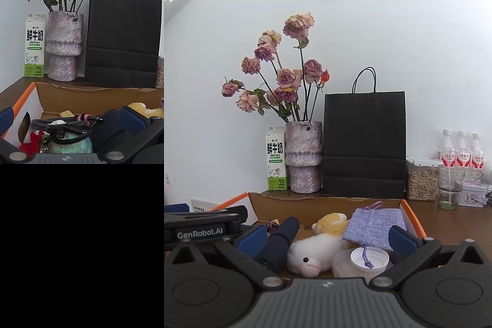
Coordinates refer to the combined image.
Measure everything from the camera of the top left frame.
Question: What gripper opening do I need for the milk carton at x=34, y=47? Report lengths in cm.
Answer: 7.0 cm

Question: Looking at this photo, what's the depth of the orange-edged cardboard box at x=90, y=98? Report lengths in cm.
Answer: 33.4 cm

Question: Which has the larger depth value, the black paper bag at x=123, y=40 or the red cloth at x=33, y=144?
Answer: The black paper bag

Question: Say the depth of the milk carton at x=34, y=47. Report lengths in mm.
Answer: 588 mm

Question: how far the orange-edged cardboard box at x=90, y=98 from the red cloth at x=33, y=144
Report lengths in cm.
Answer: 18.4 cm

